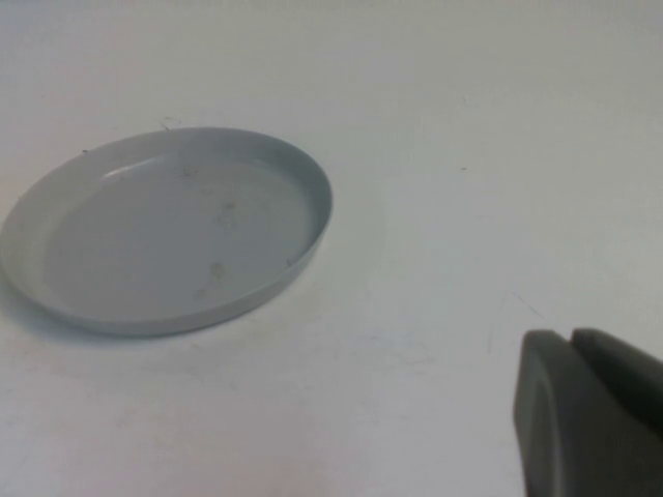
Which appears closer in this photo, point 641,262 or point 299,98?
point 641,262

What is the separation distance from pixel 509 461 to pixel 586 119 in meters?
0.306

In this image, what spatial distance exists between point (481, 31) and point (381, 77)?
138 millimetres

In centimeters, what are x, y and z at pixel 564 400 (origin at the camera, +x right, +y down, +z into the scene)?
(3.3, 2.0, 8.7)

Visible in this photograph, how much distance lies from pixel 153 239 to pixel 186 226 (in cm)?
2.1

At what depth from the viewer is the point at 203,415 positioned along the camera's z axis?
274 millimetres

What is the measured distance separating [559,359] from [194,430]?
0.661 ft

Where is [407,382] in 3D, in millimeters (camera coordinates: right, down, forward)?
(39, 59, 287)

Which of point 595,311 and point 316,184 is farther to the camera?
point 316,184

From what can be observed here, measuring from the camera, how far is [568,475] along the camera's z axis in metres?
0.070

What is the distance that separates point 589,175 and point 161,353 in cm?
29.4

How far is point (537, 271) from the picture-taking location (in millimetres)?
342

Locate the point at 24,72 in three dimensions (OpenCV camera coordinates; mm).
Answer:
(-251, -154, 528)

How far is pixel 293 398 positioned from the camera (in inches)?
11.05

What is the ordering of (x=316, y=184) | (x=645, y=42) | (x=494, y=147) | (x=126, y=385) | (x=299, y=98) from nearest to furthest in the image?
(x=126, y=385) < (x=316, y=184) < (x=494, y=147) < (x=299, y=98) < (x=645, y=42)

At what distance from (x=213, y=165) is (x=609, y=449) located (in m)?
0.371

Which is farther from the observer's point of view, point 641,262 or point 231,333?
point 641,262

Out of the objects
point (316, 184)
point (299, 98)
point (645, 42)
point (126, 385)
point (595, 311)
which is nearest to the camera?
point (126, 385)

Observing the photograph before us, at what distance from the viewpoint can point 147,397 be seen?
28.1 centimetres

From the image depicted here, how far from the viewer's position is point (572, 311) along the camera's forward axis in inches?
12.59

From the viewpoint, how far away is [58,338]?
308 millimetres

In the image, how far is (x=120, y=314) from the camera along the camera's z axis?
31.8 cm

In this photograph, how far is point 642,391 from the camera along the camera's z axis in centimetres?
9.2
